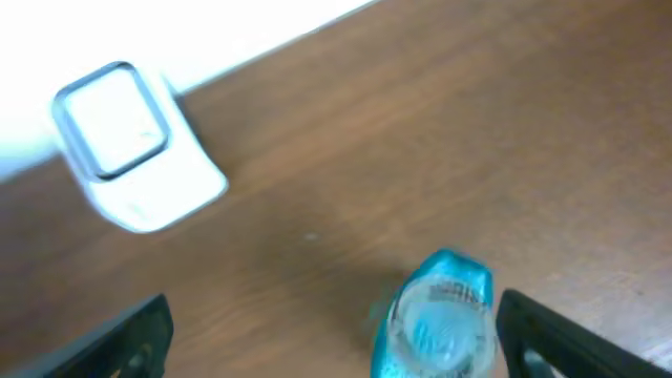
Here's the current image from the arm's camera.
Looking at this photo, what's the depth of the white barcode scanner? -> Approximately 10.5 inches.
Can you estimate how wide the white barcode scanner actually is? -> Approximately 3.9 inches.
